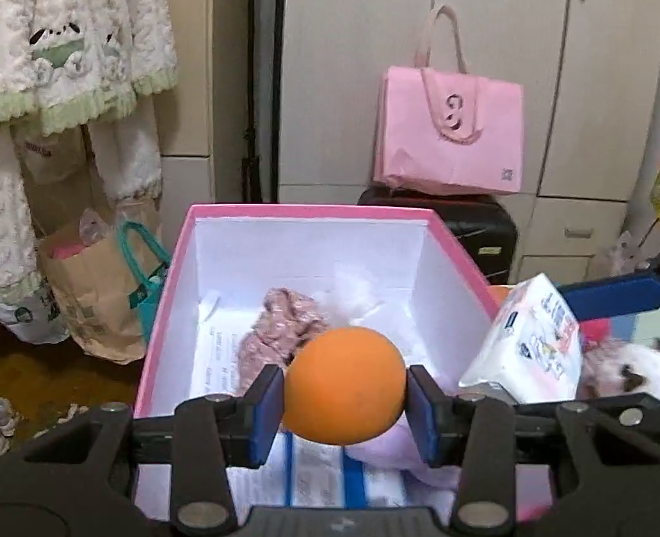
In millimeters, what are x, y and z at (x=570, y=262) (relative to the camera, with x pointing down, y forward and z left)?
(-18, 1317, -724)

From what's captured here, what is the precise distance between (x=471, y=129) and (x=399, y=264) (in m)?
0.68

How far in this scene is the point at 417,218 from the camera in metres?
0.40

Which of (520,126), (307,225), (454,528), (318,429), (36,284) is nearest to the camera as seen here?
(454,528)

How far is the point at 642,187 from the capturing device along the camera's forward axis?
1.18 metres

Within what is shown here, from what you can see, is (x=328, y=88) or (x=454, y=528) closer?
(x=454, y=528)

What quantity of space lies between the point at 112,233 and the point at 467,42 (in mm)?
913

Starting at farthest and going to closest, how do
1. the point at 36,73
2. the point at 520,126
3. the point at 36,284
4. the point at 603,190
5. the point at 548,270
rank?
1. the point at 548,270
2. the point at 603,190
3. the point at 520,126
4. the point at 36,284
5. the point at 36,73

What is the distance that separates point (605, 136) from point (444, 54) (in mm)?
521

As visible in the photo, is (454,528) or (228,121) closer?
(454,528)

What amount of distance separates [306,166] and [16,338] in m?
1.05

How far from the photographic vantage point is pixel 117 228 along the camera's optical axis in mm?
1008

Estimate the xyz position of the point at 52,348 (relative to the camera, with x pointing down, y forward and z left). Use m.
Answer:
(0.239, 1.245, 0.832)

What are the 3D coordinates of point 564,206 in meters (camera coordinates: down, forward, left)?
(-0.175, 1.221, -0.659)

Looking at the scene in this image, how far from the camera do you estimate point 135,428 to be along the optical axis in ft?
0.31

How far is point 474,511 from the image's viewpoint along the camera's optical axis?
0.06 metres

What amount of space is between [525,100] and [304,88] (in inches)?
21.30

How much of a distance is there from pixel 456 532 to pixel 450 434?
44 mm

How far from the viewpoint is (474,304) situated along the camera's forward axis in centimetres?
31.6

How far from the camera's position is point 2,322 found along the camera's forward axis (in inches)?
39.56

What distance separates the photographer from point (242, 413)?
112 millimetres

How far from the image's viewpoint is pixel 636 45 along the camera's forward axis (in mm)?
982

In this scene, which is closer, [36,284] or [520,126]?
[36,284]
